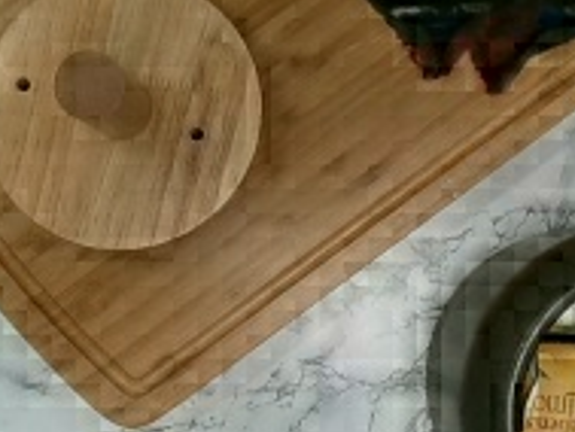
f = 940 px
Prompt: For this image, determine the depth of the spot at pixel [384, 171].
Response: 49.6 centimeters

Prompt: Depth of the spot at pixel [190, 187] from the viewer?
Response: 47.3 centimeters

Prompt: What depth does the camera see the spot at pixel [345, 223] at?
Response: 49.5 centimeters

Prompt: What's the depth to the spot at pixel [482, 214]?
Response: 51.0 centimeters

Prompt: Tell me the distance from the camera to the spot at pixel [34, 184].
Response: 47.6 centimeters

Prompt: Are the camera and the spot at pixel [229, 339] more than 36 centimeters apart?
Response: yes

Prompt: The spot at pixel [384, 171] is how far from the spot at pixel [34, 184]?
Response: 18.0 centimeters

